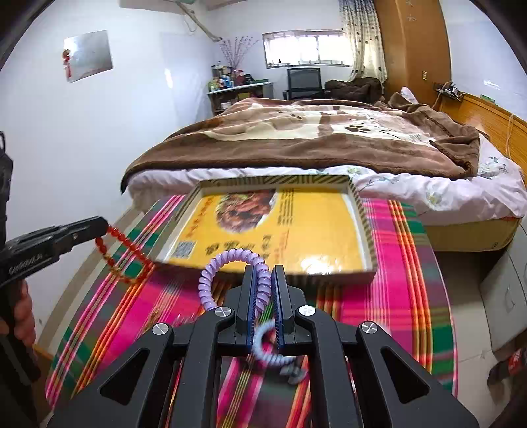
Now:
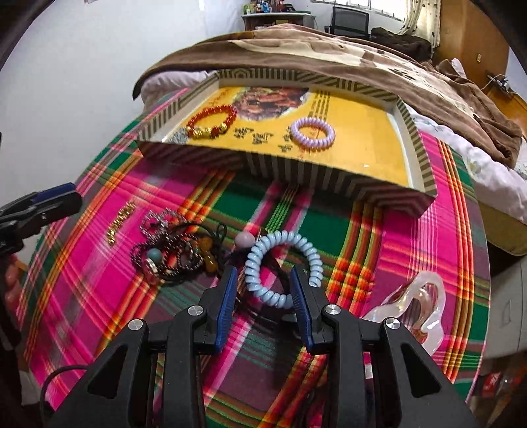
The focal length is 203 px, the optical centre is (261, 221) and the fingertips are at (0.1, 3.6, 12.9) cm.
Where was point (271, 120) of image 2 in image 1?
[251, 231]
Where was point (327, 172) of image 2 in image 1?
[294, 277]
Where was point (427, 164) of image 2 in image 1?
[372, 242]
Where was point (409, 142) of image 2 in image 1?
[360, 222]
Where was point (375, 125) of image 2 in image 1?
[332, 211]
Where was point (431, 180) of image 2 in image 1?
[375, 256]
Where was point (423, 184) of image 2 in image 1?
[370, 259]
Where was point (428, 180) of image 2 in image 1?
[373, 256]
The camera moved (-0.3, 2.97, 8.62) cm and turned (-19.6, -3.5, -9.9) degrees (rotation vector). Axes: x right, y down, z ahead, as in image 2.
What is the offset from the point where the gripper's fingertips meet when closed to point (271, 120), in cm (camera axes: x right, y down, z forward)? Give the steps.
In image 1: (251, 231)
Lens distortion: too large to triangulate
Depth by eye ≈ 23.1 cm
Right of the camera ≈ 1.2 cm
Down from the camera ≈ -12.5 cm
Offset = (right, down, depth) - fingertips = (1.2, -12.5, 23.1) - (0.1, 3.6, 12.9) = (1.1, -16.1, 10.2) cm
Would closing now pinch that exact spot? no
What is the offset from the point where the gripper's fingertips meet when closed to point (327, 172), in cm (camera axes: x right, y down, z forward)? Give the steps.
In image 1: (294, 277)
Lens distortion: too large to triangulate
Depth by eye ≈ 14.9 cm
Right of the camera ≈ 5.1 cm
Down from the camera ≈ -3.8 cm
Offset = (right, down, depth) - fingertips = (5.1, -3.8, 14.9) - (0.1, 3.6, 12.9) = (5.0, -7.4, 2.0) cm
Would closing now pinch that exact spot? no
